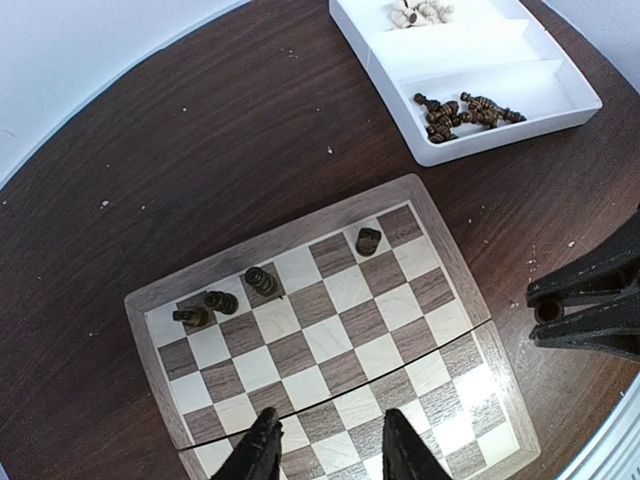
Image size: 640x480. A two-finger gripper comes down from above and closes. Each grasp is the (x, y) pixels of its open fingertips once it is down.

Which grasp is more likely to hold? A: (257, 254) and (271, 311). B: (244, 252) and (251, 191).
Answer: A

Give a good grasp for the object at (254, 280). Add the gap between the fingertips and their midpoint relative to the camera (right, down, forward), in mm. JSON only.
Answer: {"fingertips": [[250, 303], [278, 264]], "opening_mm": 36, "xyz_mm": [-49, 25, 249]}

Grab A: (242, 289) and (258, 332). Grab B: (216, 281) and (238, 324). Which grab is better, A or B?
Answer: B

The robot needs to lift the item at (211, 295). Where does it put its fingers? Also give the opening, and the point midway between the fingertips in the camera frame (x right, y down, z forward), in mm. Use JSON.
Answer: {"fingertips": [[218, 283], [233, 324]], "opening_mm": 35, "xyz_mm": [-81, 41, 252]}

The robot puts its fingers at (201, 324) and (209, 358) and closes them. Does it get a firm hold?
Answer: No

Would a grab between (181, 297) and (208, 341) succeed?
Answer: Yes

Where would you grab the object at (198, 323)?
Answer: [[186, 300], [203, 338]]

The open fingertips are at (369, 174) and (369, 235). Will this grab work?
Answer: No

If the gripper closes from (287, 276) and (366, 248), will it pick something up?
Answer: No

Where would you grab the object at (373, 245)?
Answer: [[328, 261], [403, 230]]

